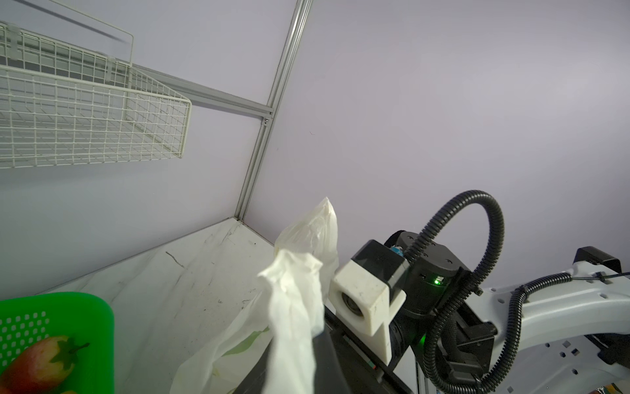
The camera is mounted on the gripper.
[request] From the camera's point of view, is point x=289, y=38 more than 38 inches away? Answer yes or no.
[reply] no
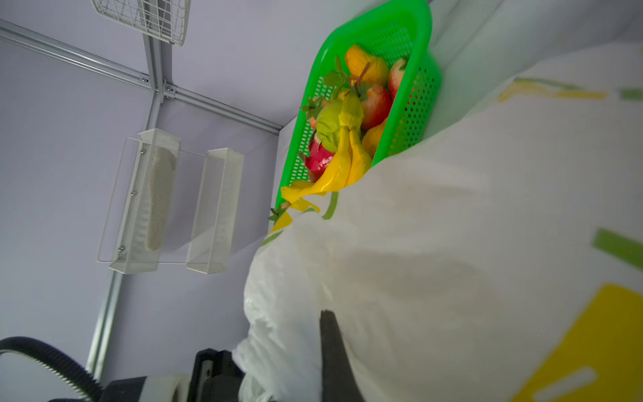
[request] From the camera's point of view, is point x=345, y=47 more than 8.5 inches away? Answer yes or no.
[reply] yes
